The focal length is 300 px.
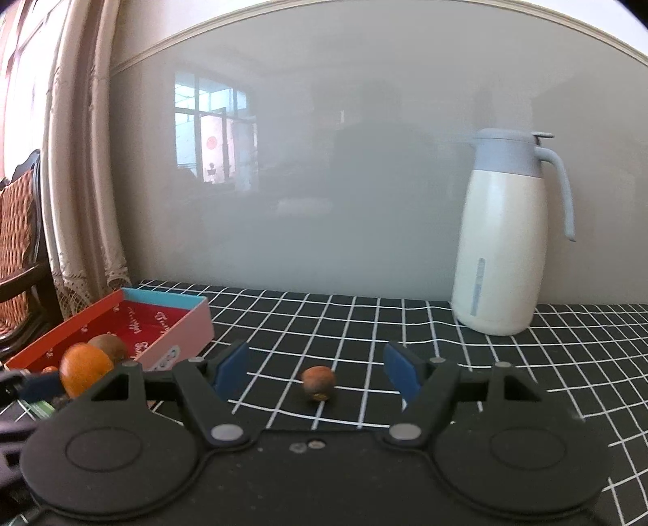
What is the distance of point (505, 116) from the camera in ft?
1.144

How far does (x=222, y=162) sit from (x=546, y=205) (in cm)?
50.8

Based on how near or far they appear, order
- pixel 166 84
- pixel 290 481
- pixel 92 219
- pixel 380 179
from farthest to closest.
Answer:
pixel 92 219 > pixel 166 84 > pixel 380 179 > pixel 290 481

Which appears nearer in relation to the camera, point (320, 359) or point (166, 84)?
point (320, 359)

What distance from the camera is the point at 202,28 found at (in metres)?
0.412

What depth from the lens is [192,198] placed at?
531 millimetres

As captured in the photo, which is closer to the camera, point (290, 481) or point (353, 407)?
point (290, 481)

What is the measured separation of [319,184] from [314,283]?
16.5 cm

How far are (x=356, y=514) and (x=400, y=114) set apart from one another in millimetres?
470

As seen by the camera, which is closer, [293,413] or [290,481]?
[290,481]

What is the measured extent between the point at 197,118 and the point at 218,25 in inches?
7.96

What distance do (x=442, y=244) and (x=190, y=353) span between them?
0.384 meters

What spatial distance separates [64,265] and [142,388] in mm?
664

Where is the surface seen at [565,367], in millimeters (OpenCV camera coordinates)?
(292, 109, 255)

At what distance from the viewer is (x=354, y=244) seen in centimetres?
47.6

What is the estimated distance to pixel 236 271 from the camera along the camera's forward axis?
55.0 cm

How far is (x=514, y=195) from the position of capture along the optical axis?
0.934 feet

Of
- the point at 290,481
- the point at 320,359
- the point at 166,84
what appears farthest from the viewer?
the point at 166,84

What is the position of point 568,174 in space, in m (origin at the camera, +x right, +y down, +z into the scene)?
(0.405, -0.163, 0.341)

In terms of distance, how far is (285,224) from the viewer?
0.497 metres

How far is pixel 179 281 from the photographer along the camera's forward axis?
601mm

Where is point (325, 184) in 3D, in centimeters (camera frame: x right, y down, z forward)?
(1.2, -14.3, 46.0)

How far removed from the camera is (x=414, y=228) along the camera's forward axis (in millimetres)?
443
